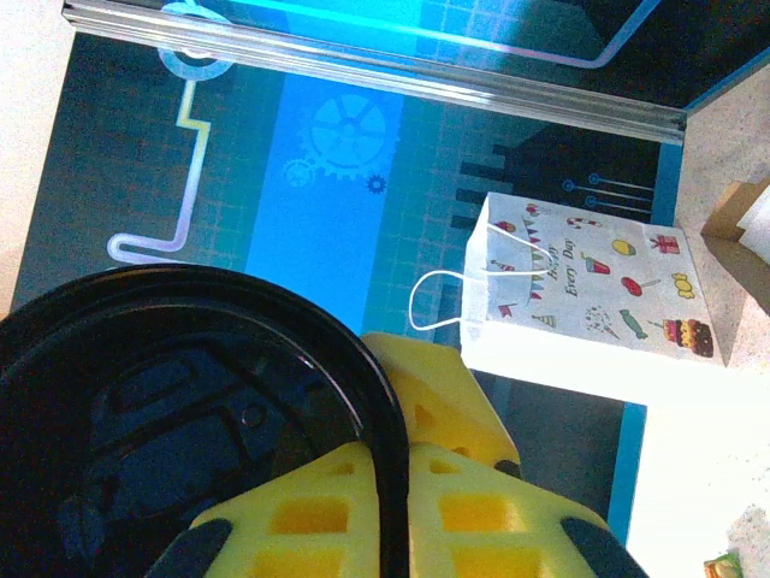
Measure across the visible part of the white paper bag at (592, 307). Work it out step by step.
True size ~ 23.6 cm
Opposite edges: (577, 389), (611, 216)
Size in pixels = sqrt((611 - 577)**2 + (389 - 216)**2) = 176 px
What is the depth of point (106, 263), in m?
0.712
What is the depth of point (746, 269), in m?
0.451
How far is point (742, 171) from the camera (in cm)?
53.6
